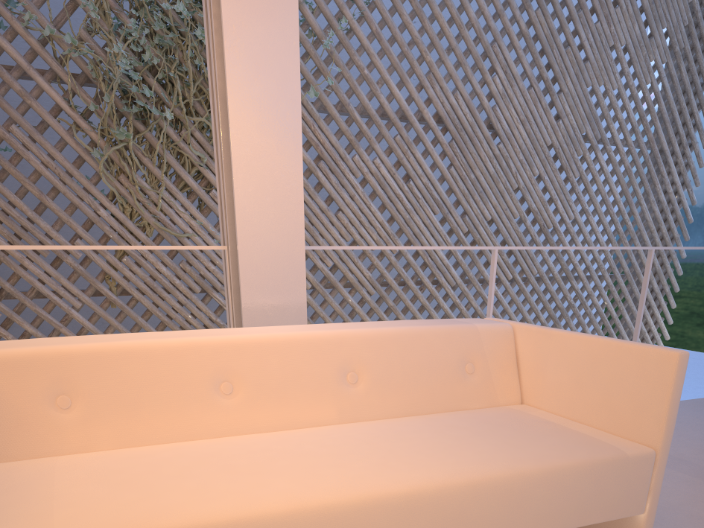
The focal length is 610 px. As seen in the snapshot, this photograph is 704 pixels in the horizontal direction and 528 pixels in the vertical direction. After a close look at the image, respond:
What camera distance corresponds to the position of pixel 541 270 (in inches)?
157

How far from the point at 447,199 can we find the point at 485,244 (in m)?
0.37

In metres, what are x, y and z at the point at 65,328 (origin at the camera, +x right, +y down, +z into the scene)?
(-1.20, 0.26, 2.67)

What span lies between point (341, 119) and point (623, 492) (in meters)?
2.64

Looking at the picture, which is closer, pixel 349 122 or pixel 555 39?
pixel 349 122

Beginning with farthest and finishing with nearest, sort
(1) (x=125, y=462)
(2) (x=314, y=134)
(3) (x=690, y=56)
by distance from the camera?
1. (3) (x=690, y=56)
2. (2) (x=314, y=134)
3. (1) (x=125, y=462)

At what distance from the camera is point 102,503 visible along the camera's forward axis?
0.66 metres

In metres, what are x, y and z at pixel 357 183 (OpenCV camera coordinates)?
(0.03, -0.35, 3.34)

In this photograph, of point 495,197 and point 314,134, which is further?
point 495,197

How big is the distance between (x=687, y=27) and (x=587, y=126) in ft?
3.27

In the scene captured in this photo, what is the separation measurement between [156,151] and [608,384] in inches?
89.1

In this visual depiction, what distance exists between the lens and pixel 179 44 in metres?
2.93

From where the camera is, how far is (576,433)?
960mm

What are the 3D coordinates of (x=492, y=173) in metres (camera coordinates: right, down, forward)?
(0.76, -0.45, 3.75)

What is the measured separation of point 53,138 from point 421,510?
3858 mm

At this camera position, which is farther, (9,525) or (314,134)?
(314,134)

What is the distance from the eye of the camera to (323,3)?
324cm

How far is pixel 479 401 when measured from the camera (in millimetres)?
1161

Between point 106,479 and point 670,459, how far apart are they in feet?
4.36

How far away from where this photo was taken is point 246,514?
0.66 m

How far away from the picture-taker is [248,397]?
100 cm

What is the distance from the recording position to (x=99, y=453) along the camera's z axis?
855 mm

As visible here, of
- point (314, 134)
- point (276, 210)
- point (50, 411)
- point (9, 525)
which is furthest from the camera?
point (314, 134)
